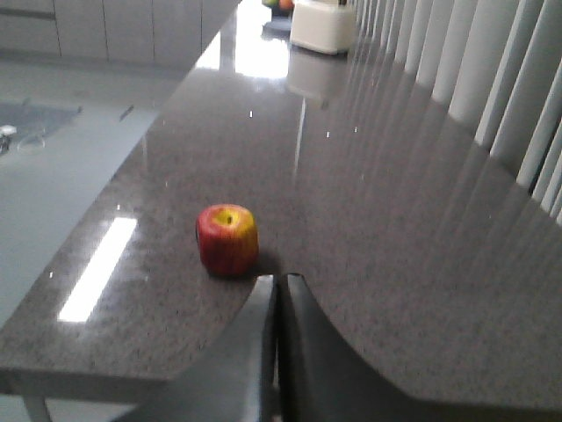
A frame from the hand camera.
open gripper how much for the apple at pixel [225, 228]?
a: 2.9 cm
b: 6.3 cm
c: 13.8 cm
b
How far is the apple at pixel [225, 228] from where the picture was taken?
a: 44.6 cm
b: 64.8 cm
a
